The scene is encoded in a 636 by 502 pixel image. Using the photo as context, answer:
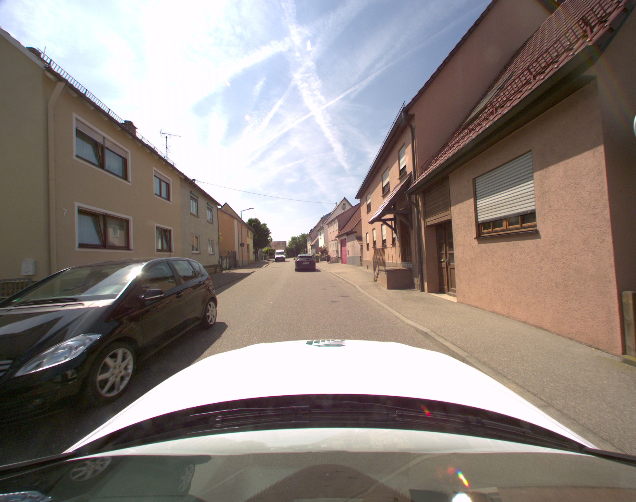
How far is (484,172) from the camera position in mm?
5040

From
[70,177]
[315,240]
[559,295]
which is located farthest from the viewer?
[315,240]

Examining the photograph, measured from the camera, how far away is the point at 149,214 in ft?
37.4

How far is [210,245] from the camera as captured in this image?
20231 millimetres

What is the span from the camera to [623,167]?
115 inches

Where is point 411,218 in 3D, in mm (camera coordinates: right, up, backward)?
(3263, 1147, -8741)

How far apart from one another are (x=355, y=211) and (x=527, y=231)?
2734 centimetres

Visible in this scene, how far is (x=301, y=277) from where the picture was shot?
1487 cm

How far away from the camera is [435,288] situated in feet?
25.7

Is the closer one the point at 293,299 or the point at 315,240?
the point at 293,299

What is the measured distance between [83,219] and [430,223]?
1158cm

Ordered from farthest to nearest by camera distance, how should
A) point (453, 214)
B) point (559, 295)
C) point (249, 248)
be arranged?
1. point (249, 248)
2. point (453, 214)
3. point (559, 295)

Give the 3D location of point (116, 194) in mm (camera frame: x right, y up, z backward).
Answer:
(-7987, 2099, -9239)

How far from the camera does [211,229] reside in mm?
20569

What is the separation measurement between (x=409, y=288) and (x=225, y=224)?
27306 millimetres

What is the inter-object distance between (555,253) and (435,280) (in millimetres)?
4395

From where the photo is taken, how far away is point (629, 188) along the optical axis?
2941mm

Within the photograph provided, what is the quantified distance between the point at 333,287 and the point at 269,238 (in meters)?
54.0

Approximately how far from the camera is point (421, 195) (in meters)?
7.97

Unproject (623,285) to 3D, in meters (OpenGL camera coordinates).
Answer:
(3.68, -0.43, -2.91)

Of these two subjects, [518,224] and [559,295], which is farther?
[518,224]

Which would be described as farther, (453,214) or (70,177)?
(70,177)

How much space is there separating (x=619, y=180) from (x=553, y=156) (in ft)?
2.62
